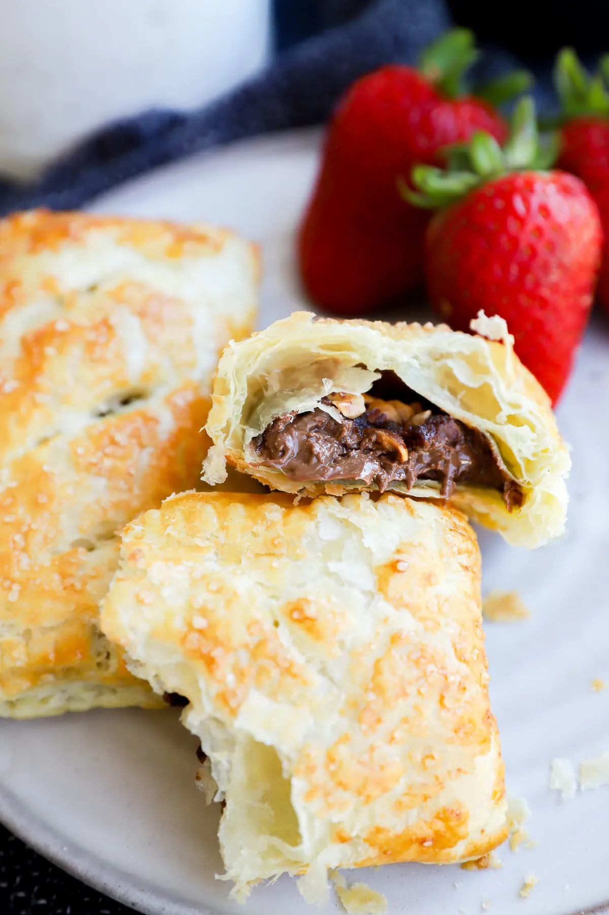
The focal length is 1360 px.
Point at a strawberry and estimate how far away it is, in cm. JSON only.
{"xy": [512, 244], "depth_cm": 27.2}
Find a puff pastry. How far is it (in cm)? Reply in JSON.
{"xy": [321, 673], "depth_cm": 22.0}
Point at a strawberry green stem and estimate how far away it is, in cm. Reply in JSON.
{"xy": [482, 162], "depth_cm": 27.9}
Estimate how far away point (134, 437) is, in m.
0.253
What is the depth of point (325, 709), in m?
0.218
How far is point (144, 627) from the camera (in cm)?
22.0
